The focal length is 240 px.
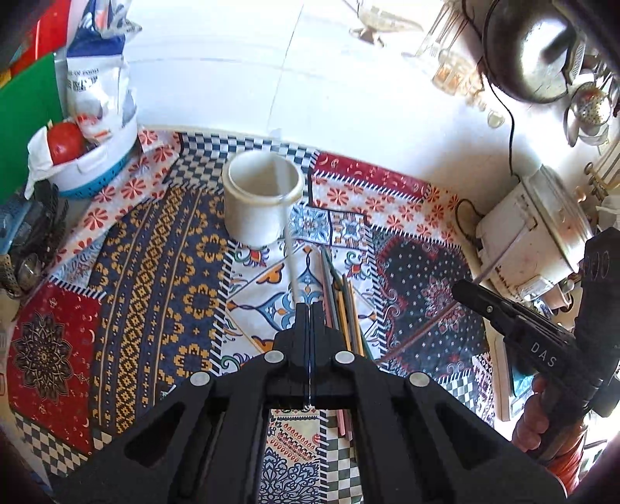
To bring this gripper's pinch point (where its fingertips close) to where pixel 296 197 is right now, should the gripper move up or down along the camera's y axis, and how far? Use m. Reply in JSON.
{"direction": "up", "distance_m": 0.089}

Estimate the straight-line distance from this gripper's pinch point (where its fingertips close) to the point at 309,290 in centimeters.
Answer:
16.6

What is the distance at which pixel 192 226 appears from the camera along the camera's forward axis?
0.953ft

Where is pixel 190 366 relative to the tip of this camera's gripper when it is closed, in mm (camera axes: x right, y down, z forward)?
(-125, 88, 74)

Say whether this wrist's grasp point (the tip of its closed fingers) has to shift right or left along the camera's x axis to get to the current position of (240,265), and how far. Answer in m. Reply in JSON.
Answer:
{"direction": "left", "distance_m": 0.086}

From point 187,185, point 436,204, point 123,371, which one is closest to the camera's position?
point 123,371

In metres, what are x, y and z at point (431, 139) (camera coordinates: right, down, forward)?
(0.221, -0.201, 0.362)

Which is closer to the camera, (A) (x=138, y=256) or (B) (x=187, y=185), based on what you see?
(A) (x=138, y=256)

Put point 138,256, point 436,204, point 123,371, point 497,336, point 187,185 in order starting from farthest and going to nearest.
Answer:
point 436,204, point 497,336, point 187,185, point 138,256, point 123,371

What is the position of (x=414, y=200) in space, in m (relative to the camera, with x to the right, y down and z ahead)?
(0.223, -0.105, 0.472)

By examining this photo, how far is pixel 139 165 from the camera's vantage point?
29.6cm

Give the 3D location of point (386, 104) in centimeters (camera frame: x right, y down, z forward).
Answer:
(12.1, -23.1, 31.6)

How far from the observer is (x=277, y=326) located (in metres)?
0.260

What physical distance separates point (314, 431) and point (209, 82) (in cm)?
48.4

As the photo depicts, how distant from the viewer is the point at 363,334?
280 mm

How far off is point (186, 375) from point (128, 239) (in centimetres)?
19.0

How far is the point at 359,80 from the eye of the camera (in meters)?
0.283

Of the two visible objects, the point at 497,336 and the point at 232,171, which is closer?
the point at 232,171

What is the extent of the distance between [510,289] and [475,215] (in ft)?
0.690

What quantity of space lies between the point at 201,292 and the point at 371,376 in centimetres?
23.6

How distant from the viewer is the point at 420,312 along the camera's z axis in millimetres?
329

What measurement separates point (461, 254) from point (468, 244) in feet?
0.185

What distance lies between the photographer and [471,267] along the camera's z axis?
1.409 ft

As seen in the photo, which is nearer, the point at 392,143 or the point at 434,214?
the point at 392,143

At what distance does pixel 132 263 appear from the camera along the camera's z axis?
0.237m

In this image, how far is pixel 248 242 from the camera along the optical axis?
0.964 feet

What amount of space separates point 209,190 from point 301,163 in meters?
0.167
